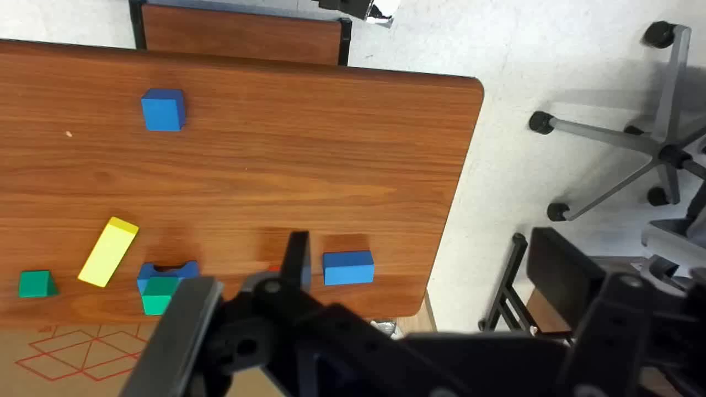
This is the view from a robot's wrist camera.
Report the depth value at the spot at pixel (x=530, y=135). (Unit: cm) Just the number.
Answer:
127.1
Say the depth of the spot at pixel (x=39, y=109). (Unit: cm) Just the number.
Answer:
36.6
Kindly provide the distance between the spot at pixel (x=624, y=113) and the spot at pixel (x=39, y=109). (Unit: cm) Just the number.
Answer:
146.4
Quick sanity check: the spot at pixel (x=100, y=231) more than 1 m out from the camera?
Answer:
No.
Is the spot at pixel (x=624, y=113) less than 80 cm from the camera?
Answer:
No.
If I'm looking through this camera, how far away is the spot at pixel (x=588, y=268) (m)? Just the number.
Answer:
0.127
